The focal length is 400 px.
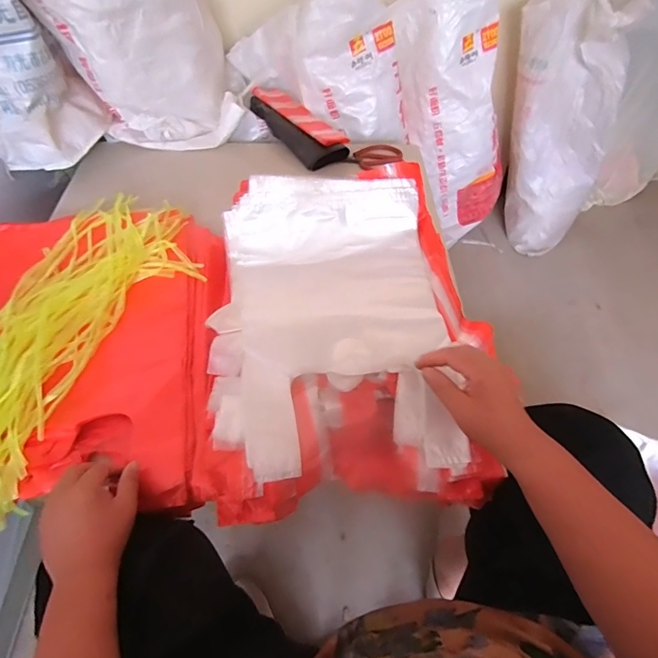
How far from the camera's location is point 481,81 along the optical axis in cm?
103.6

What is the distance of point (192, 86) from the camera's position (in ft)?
2.947

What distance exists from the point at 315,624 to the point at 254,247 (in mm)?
763

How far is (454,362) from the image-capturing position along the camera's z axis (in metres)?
0.430

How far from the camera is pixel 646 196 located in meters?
1.452

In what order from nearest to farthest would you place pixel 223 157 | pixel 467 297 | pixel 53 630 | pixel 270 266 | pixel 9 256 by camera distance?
pixel 53 630
pixel 270 266
pixel 9 256
pixel 223 157
pixel 467 297

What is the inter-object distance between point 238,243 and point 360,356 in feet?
0.868

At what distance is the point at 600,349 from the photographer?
1.227 m

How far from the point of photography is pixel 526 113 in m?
1.151

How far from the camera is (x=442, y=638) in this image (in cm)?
39.5

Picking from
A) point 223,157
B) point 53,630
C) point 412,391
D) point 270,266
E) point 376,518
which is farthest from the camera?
point 223,157

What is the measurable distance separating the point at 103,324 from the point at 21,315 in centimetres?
11.1

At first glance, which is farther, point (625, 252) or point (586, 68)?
point (625, 252)

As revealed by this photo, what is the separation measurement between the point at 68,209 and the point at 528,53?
1198 millimetres

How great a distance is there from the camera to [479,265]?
1.350 metres

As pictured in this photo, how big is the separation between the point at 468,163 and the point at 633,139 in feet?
2.533

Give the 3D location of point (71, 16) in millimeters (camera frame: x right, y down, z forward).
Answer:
(-452, -551, 701)

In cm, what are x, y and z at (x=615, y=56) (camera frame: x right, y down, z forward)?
(71.4, -67.8, 99.2)

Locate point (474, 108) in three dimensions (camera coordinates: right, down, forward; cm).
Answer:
(39.3, -59.6, 107.7)

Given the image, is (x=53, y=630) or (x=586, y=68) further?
(x=586, y=68)

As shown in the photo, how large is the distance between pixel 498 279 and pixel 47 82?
126.4 cm

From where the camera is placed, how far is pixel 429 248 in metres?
0.655

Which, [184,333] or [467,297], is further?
[467,297]
